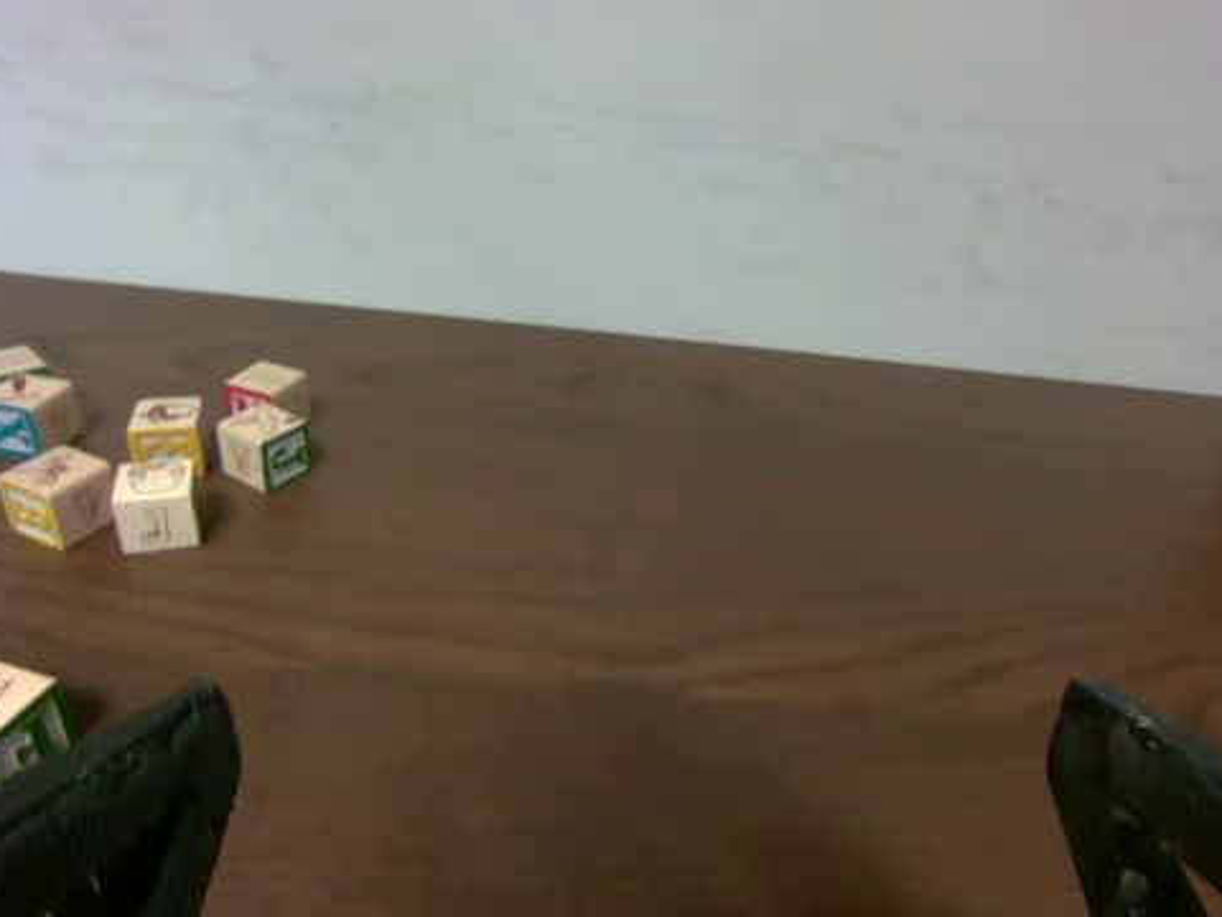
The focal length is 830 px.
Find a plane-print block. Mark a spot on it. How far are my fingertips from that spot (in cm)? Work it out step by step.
Where the fingertips would meet: pixel (627, 758), depth ≈ 9.5 cm
Plane-print block: pixel (57, 487), depth ≈ 33.9 cm
Ahead = object depth - fingertip depth = 33.9 - 9.5 = 24.4 cm
Right of the fingertips ≈ -23.7 cm
Down from the fingertips ≈ -2.1 cm
Straight-line distance = √(ahead² + right² + down²) = √(24.4² + (-23.7)² + (-2.1)²) = 34.1 cm
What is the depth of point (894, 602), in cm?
39.0
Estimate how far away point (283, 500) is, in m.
0.398
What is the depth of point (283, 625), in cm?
33.0
